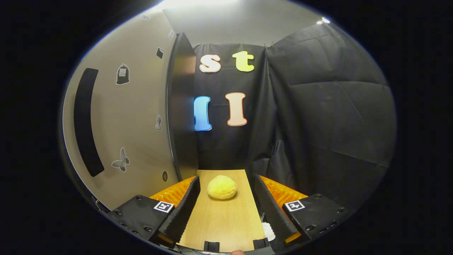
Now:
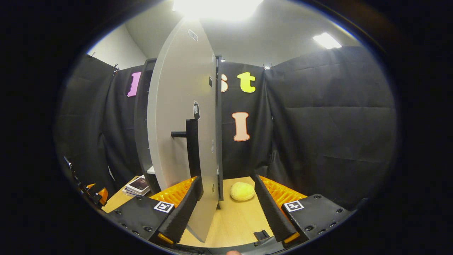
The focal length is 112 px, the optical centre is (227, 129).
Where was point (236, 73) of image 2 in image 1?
[231, 52]
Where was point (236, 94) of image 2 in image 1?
[231, 74]
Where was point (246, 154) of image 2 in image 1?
[243, 142]
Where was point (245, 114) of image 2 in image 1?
[241, 95]
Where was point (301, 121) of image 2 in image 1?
[308, 101]
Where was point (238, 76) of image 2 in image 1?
[233, 55]
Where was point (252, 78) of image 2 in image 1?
[250, 57]
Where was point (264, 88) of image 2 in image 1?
[266, 67]
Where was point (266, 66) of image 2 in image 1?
[267, 45]
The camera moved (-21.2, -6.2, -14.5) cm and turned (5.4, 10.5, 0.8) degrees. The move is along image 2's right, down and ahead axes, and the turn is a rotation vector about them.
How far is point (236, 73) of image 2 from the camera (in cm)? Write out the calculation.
Same point in image 1: (231, 52)
Lens distortion: too large to triangulate
Depth by eye ≈ 99.6 cm
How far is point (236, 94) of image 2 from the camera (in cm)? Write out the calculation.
Same point in image 1: (231, 74)
Lens distortion: too large to triangulate
Depth by eye ≈ 99.3 cm
